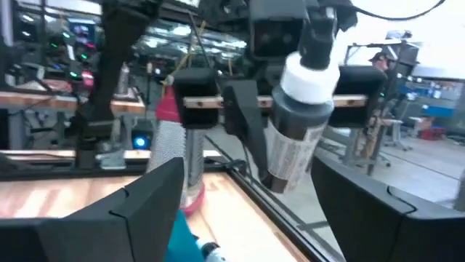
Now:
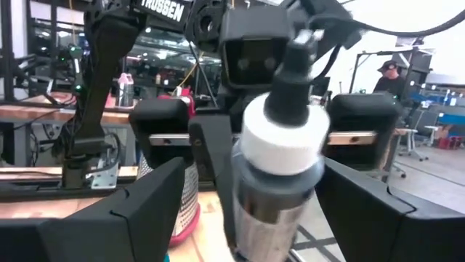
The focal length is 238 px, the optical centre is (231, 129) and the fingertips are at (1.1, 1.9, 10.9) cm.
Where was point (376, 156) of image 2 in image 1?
[367, 118]
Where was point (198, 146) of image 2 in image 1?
[229, 106]
